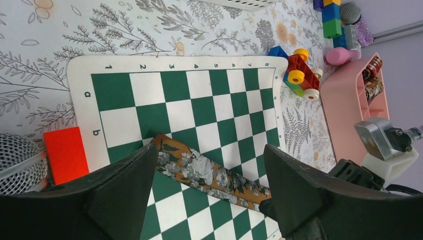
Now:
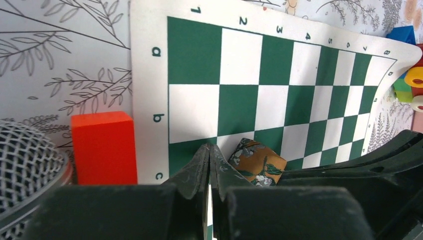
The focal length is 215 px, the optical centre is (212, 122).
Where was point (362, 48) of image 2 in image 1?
[247, 65]
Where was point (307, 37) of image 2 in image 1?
[195, 66]
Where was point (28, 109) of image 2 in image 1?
[17, 132]
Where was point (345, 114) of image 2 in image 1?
[250, 112]
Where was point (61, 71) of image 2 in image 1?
[34, 109]
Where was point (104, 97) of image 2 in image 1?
[61, 120]
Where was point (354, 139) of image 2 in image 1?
[266, 129]
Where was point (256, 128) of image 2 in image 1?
[172, 131]
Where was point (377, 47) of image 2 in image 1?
[259, 62]
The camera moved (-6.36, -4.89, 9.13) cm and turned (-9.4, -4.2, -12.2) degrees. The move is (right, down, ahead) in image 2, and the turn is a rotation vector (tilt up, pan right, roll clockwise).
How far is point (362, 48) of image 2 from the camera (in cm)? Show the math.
In image 1: (247, 65)
Lens distortion: small
With the camera's turn undone = (247, 65) rotated by (9.4, 4.2, 12.2) degrees = (282, 35)
Disparity in x = 282 − 362 = -80 px
Pixels from centre = 282 − 212 = 70 px
Depth = (focal length × move right − pixels from centre × move ahead) / disparity = (215 × (-6.36) − 70 × 9.13) / (-80) = (-1367.4 − 639.1) / (-80) = -2006.5 / (-80) = 25.1 cm
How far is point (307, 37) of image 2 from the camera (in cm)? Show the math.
In image 1: (195, 66)
Lens distortion: small
With the camera's turn undone = (195, 66) rotated by (9.4, 4.2, 12.2) degrees = (227, 26)
Disparity in x = 227 − 307 = -80 px
Pixels from centre = 227 − 212 = 15 px
Depth = (focal length × move right − pixels from centre × move ahead) / disparity = (215 × (-6.36) − 15 × 9.13) / (-80) = (-1367.4 − 136.95) / (-80) = -1504.35 / (-80) = 18.8 cm
